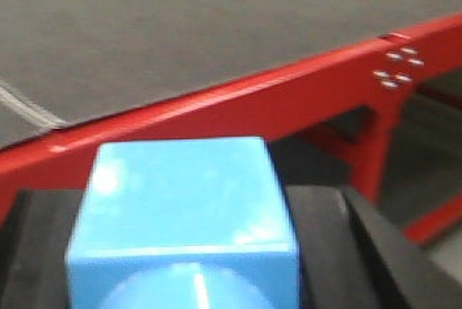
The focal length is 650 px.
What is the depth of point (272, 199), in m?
0.099
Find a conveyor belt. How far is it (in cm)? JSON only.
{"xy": [91, 32], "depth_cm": 98.0}
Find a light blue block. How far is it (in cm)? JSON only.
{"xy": [184, 253], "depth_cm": 8.7}
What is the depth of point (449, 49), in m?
1.305
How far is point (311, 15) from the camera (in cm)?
109.8
